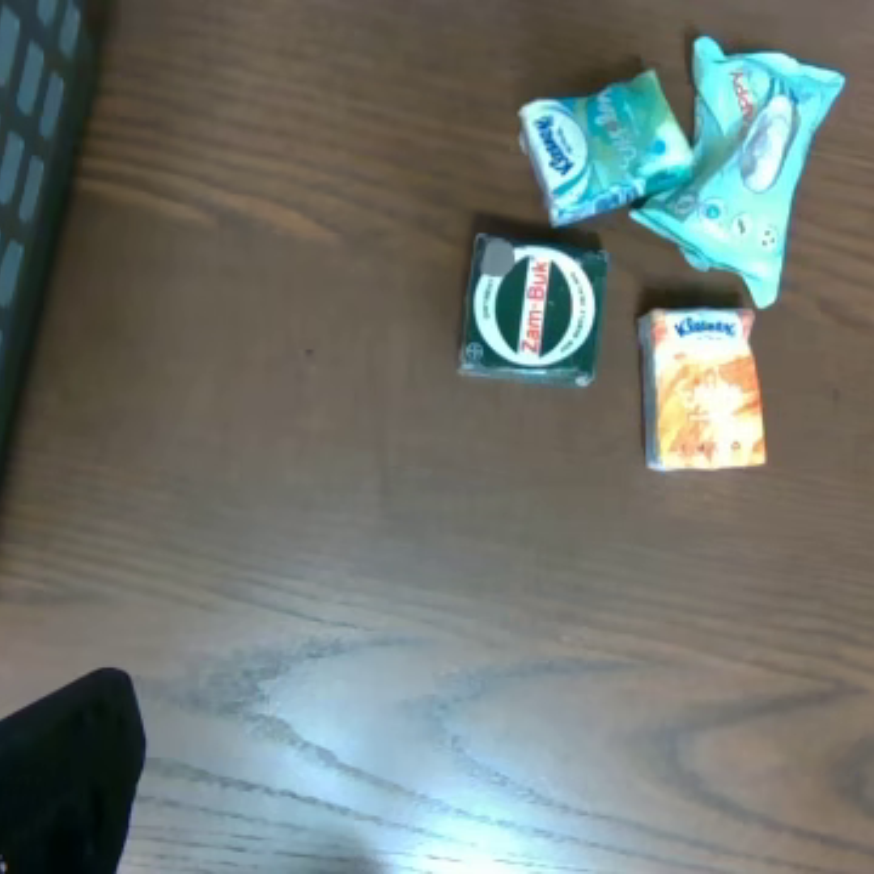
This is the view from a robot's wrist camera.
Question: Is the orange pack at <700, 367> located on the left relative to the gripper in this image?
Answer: No

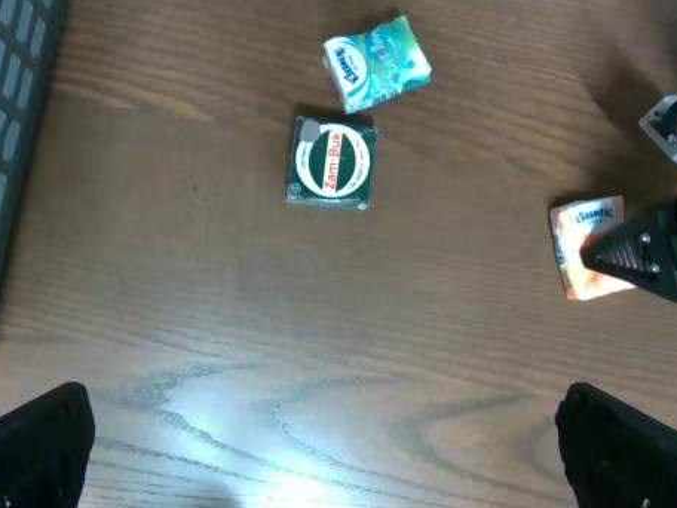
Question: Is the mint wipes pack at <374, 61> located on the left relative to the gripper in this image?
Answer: No

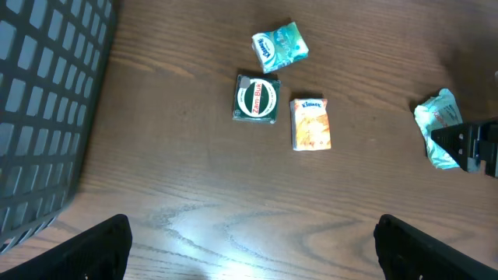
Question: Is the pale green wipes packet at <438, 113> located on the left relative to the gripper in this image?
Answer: No

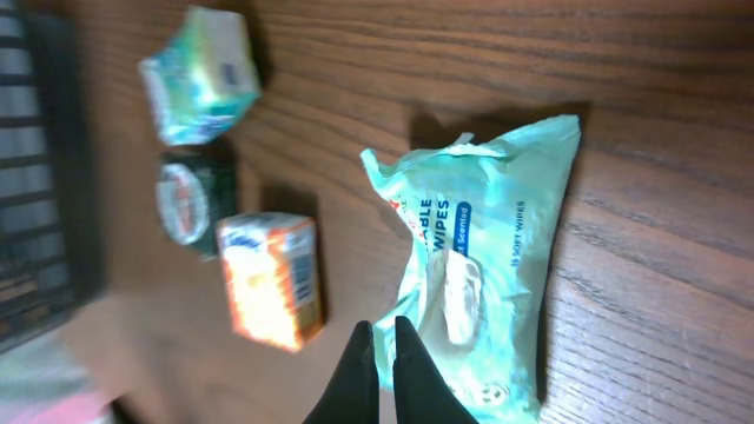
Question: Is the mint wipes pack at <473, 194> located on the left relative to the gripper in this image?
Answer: No

